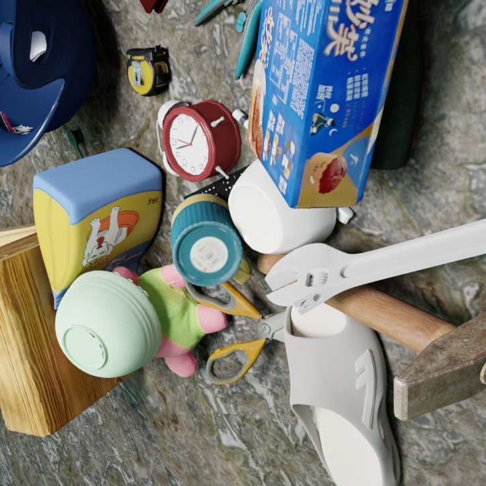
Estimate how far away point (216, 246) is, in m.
0.689
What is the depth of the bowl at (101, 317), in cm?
81.7
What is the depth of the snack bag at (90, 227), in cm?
88.0
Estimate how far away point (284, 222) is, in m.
0.632
